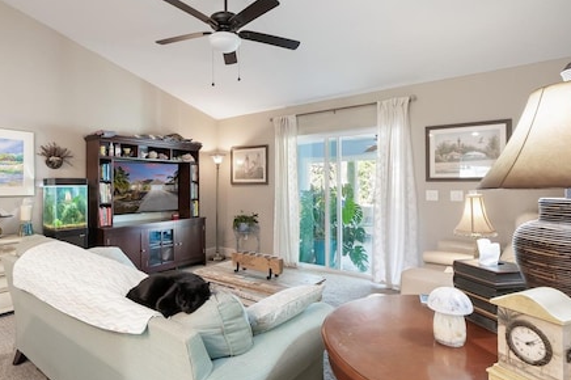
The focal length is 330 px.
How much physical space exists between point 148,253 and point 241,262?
54.2 inches

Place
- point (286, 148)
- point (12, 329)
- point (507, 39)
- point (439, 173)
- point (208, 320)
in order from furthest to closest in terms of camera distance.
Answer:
point (286, 148), point (439, 173), point (507, 39), point (12, 329), point (208, 320)

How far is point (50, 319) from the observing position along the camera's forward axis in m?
1.66

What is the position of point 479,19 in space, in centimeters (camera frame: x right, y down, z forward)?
(169, -152, 314)

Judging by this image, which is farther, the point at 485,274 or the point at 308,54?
the point at 308,54

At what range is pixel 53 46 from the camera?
3637mm

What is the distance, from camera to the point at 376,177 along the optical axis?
177 inches

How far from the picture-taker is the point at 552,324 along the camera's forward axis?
807mm

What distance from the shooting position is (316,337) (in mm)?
1660

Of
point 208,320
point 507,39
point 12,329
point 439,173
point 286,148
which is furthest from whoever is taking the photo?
point 286,148

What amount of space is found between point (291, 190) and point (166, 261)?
213 cm

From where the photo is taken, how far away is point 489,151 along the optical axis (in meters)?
3.94

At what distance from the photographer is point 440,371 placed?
3.13 ft

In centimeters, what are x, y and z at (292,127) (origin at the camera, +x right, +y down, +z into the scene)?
(7, -96, 506)

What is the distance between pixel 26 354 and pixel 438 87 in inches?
186

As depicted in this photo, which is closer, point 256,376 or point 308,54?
point 256,376

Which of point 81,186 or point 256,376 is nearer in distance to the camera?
point 256,376

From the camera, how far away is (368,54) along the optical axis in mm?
3743

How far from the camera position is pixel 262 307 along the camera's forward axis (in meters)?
1.54

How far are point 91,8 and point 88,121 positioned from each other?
1419 millimetres

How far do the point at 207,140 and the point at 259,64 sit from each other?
2164mm

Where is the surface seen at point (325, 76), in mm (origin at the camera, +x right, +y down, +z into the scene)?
(470, -1444, 4252)

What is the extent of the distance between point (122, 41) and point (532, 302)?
4.43 meters
